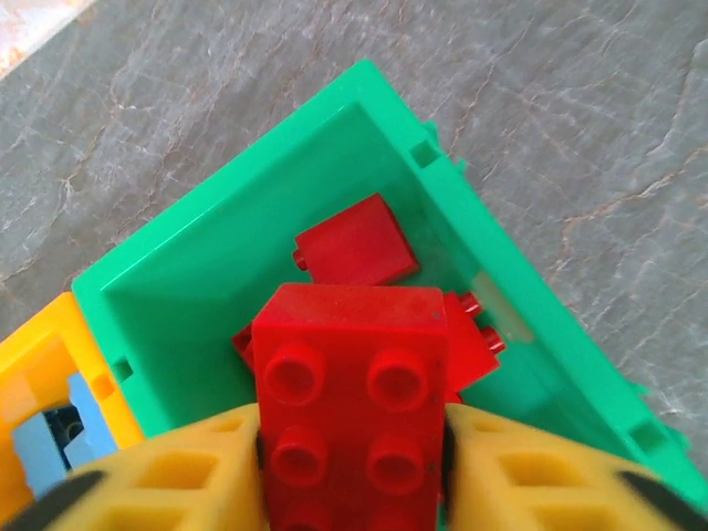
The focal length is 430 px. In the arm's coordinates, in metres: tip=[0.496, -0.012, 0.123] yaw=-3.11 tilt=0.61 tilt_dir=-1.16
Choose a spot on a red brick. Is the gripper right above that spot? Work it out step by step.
Red brick: pixel (352, 366)
Where the gripper would land: (360, 424)
Error right in the picture ≈ 0.006 m
Error up in the picture ≈ 0.016 m
Picture right, in the arm's axes = (cos(yaw), sin(yaw)) = (cos(-3.11), sin(-3.11)) = (-1.000, -0.032)
Picture up, in the arm's axes = (-sin(yaw), cos(yaw)) = (0.032, -1.000)
Move = error right * picture right + error up * picture up = 0.006 * (-1.000, -0.032) + 0.016 * (0.032, -1.000) = (-0.005, -0.016) m
New position = tip + move = (0.496, -0.012) + (-0.005, -0.016) = (0.491, -0.028) m
Length of the move = sqrt((-0.005)^2 + (-0.016)^2) = 0.017 m
Lined up (within 0.02 m)? 0.017 < 0.02, so yes
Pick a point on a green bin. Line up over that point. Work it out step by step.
Green bin: pixel (189, 300)
Where the gripper would land: (360, 424)
Error right in the picture ≈ -0.083 m
Error up in the picture ≈ 0.029 m
Picture right, in the arm's axes = (cos(yaw), sin(yaw)) = (cos(-3.11), sin(-3.11)) = (-1.000, -0.032)
Picture up, in the arm's axes = (-sin(yaw), cos(yaw)) = (0.032, -1.000)
Move = error right * picture right + error up * picture up = -0.083 * (-1.000, -0.032) + 0.029 * (0.032, -1.000) = (0.084, -0.026) m
New position = tip + move = (0.496, -0.012) + (0.084, -0.026) = (0.580, -0.038) m
Length of the move = sqrt(0.084^2 + (-0.026)^2) = 0.088 m
Lined up to begin with (within 0.02 m)? 0.088 >= 0.02, so no
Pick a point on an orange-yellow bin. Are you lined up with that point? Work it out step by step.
Orange-yellow bin: pixel (33, 366)
Where the gripper would land: (360, 424)
Error right in the picture ≈ -0.128 m
Error up in the picture ≈ 0.005 m
Picture right, in the arm's axes = (cos(yaw), sin(yaw)) = (cos(-3.11), sin(-3.11)) = (-1.000, -0.032)
Picture up, in the arm's axes = (-sin(yaw), cos(yaw)) = (0.032, -1.000)
Move = error right * picture right + error up * picture up = -0.128 * (-1.000, -0.032) + 0.005 * (0.032, -1.000) = (0.128, -0.001) m
New position = tip + move = (0.496, -0.012) + (0.128, -0.001) = (0.624, -0.013) m
Length of the move = sqrt(0.128^2 + (-0.001)^2) = 0.128 m
Lined up (within 0.02 m)? 0.128 >= 0.02, so no
